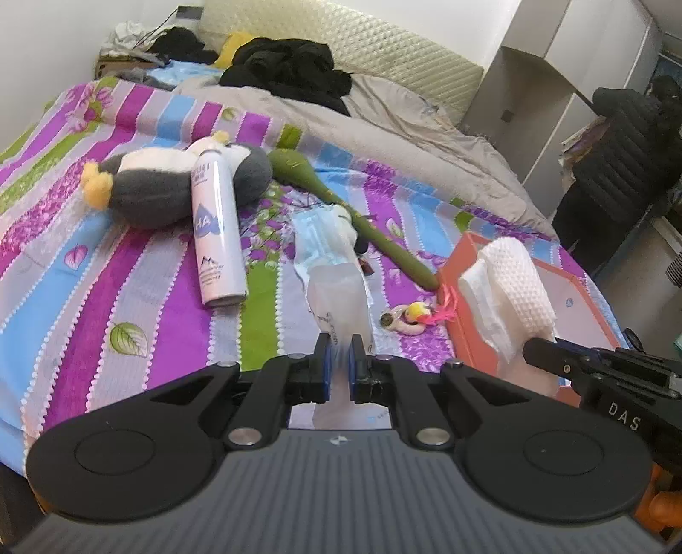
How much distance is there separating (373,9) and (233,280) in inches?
77.93

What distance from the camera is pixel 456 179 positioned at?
868 millimetres

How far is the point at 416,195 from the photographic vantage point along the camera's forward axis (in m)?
0.77

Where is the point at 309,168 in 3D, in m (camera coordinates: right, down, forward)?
(-0.068, -0.220, 0.674)

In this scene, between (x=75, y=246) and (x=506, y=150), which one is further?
(x=506, y=150)

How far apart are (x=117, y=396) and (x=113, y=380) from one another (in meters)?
0.02

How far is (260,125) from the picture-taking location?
0.69 m

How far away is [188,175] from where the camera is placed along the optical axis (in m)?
0.42

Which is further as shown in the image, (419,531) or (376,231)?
(376,231)

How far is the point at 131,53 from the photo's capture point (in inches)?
44.20

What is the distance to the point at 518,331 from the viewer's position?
195 millimetres

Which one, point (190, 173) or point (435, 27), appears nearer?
point (190, 173)

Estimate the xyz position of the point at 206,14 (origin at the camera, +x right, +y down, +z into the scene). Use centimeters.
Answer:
(-81.1, -154.1, 134.0)

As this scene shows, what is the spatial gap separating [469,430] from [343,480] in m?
0.04

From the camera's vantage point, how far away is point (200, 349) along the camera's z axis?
330 mm

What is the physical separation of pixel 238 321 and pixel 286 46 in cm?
103.0

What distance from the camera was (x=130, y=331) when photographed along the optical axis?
30.6 cm

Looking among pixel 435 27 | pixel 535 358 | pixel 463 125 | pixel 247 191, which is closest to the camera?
pixel 535 358

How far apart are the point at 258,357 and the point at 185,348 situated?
0.09 metres

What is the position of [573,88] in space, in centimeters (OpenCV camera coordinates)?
(150.6, -116.7, 139.8)

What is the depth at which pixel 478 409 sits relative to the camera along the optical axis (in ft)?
0.21

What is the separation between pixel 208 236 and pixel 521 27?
2278 mm

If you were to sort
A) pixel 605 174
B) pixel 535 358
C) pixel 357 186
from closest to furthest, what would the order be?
pixel 535 358 < pixel 357 186 < pixel 605 174
